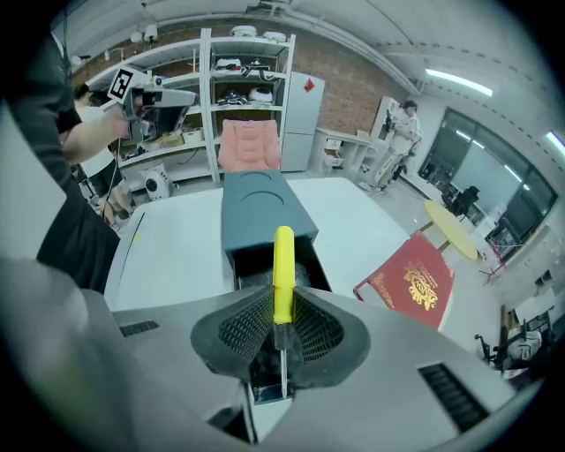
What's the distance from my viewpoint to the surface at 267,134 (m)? about 1.428 m
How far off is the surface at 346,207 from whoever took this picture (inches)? about 16.0 in
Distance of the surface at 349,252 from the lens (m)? about 0.284 m
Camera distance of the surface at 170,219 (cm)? about 29.0 cm
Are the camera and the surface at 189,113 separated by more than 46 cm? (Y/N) Y
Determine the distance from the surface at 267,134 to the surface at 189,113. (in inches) about 40.4 in
